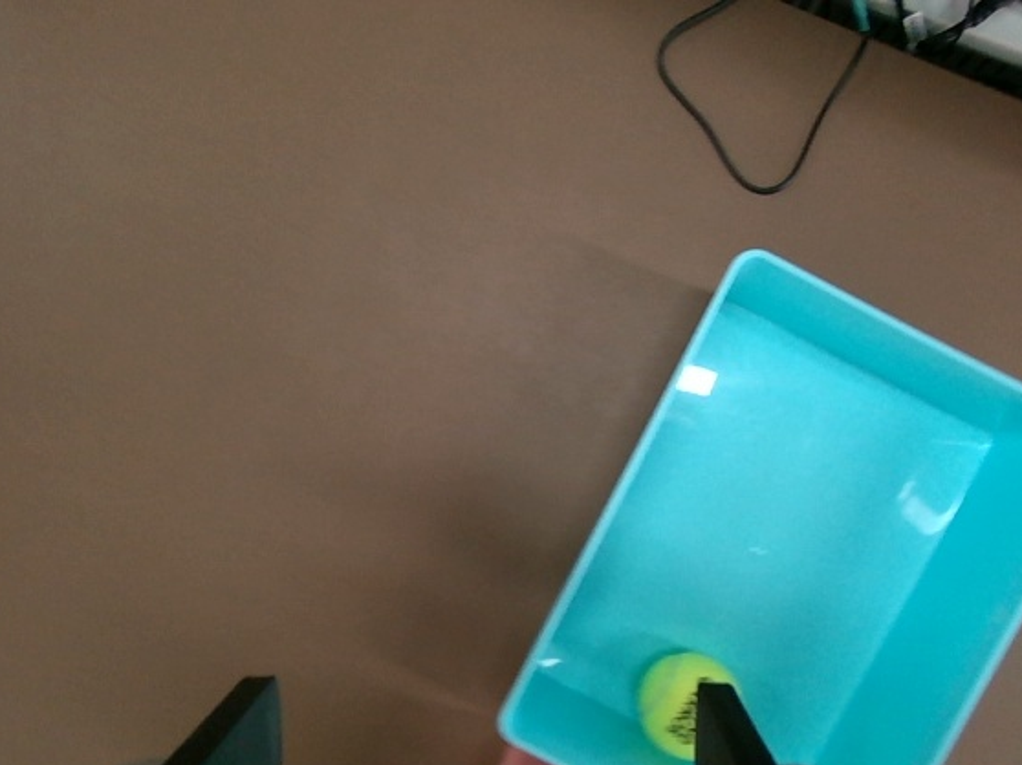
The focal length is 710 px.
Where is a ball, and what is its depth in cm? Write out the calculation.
Position in the image: (669, 690)
Endpoints: (654, 741), (704, 656)
Size in pixels = √((704 − 654)² + (741 − 656)²) = 99 px
Actual size ≈ 6.6 cm
Depth = focal length × actual size / size in pixels = 710 × 6.6 / 99 = 47.3 cm
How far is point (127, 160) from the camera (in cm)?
50.6
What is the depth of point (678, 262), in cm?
49.8
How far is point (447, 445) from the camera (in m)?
0.509
